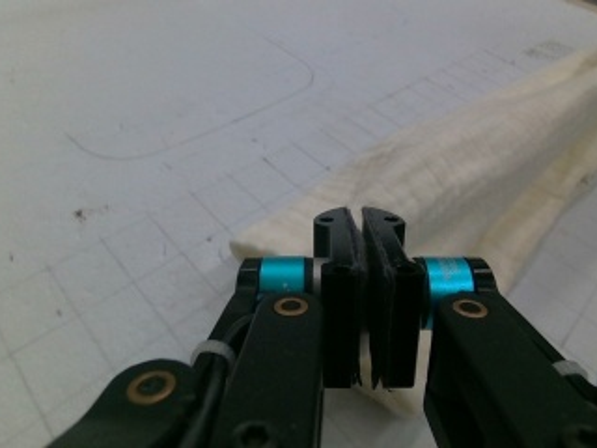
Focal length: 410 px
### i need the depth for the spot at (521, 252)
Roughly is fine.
0.17 meters

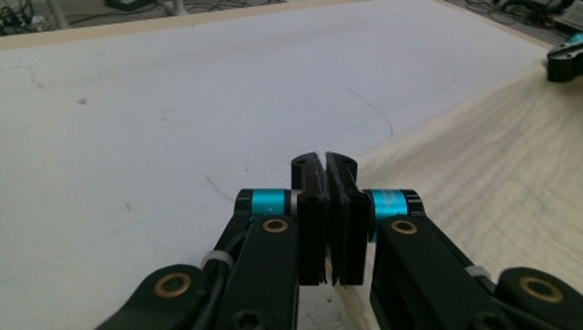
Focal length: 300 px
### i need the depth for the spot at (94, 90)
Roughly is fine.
0.21 meters

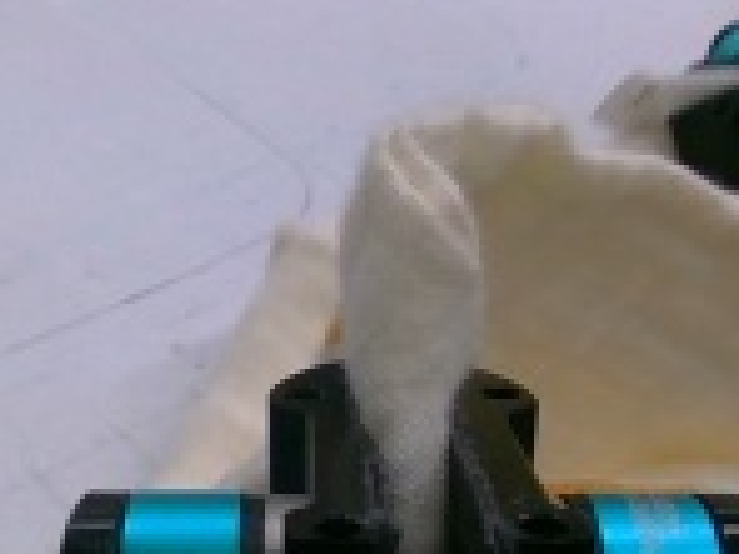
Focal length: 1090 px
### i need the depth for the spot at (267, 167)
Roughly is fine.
0.30 meters

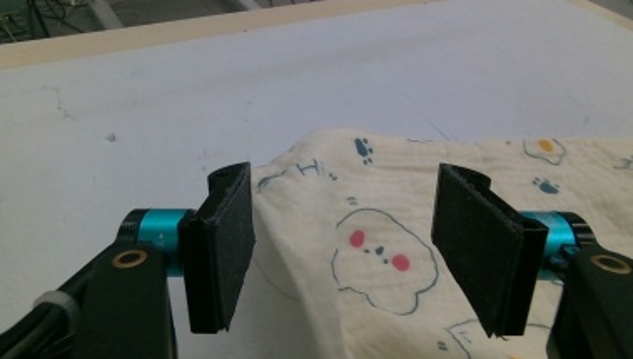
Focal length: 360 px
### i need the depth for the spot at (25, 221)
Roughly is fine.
0.16 meters

